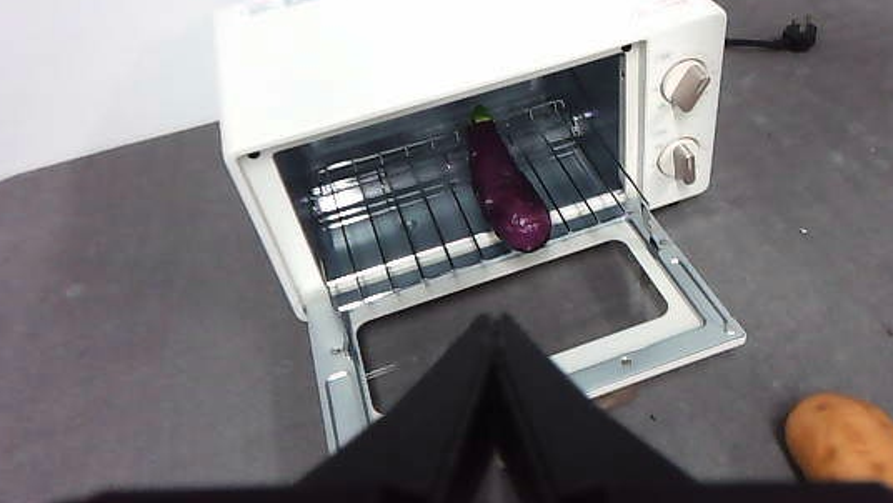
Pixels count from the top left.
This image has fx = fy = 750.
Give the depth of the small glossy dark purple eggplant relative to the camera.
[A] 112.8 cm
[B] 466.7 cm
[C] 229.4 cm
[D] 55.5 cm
[D]
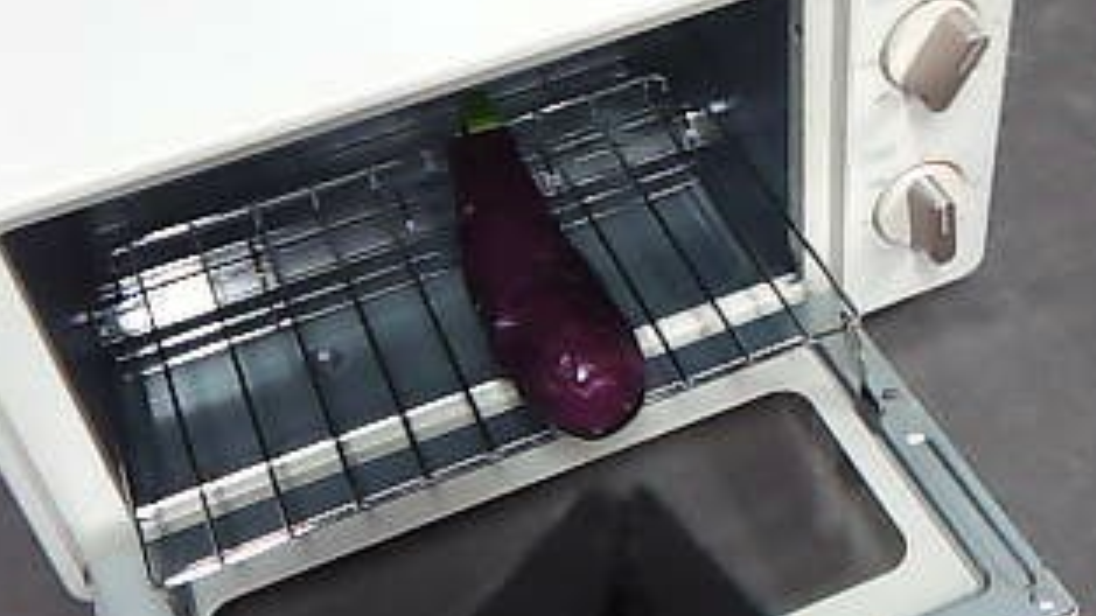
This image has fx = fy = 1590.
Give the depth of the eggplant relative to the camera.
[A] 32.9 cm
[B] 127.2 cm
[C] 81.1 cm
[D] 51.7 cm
[D]
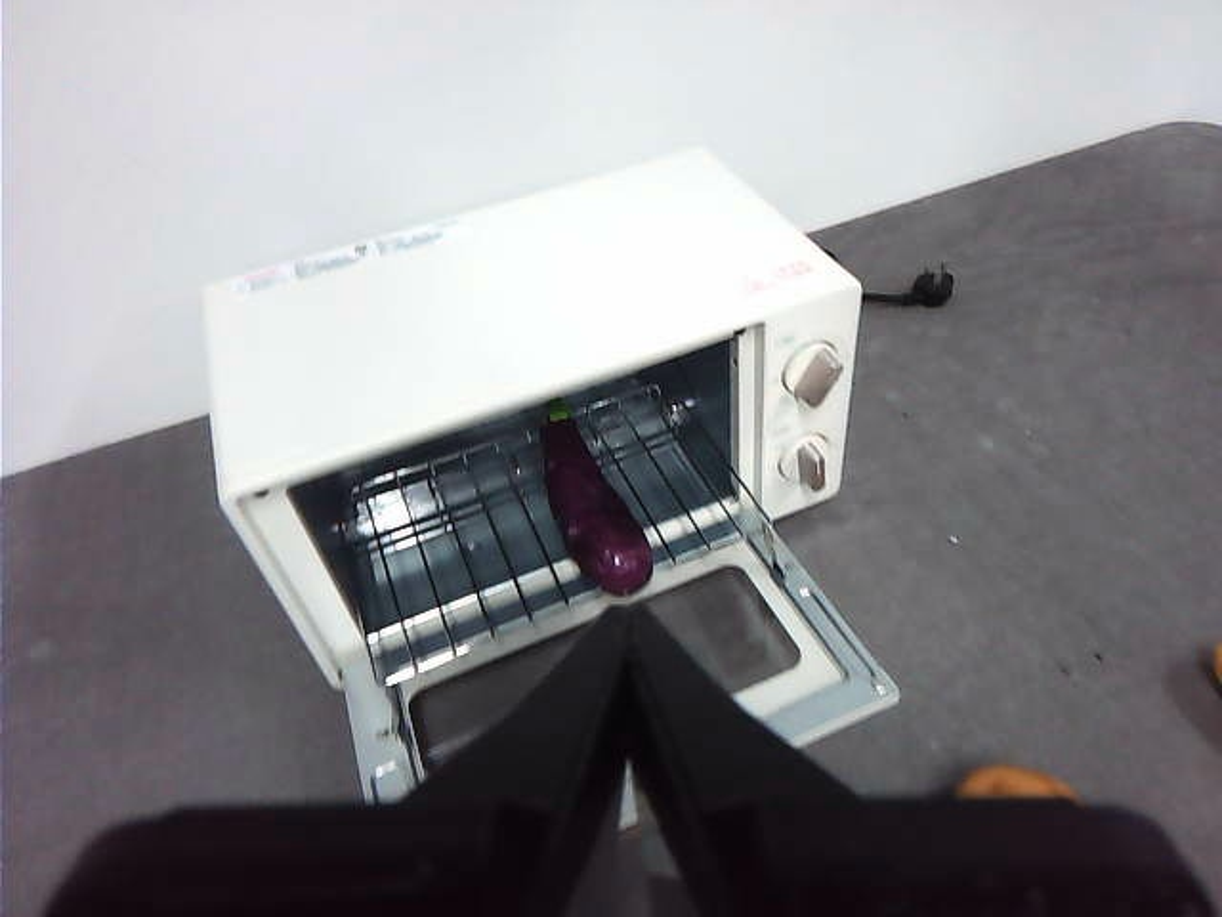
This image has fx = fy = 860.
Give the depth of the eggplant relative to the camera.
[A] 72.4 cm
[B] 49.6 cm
[B]
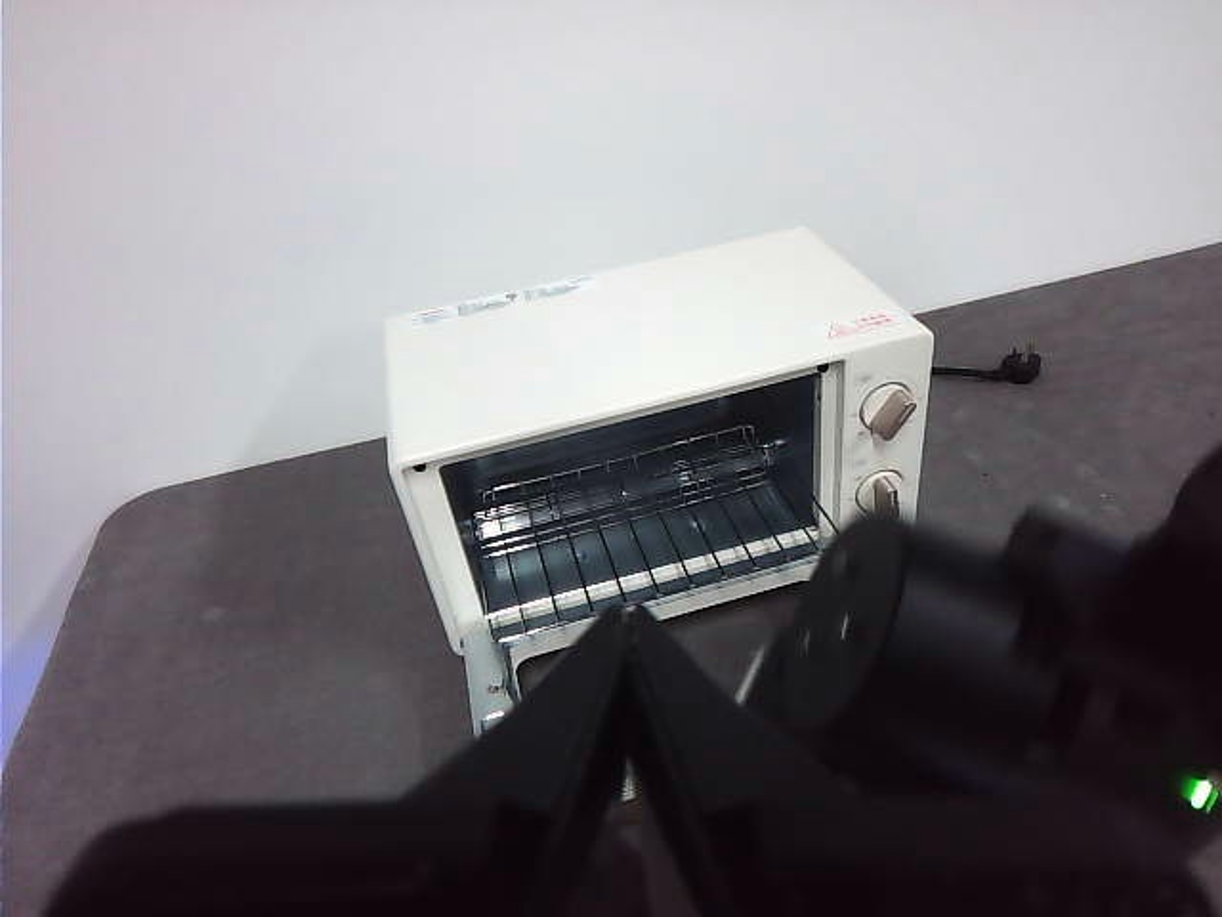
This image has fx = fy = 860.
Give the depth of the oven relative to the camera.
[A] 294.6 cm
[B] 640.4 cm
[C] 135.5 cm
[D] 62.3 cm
[D]
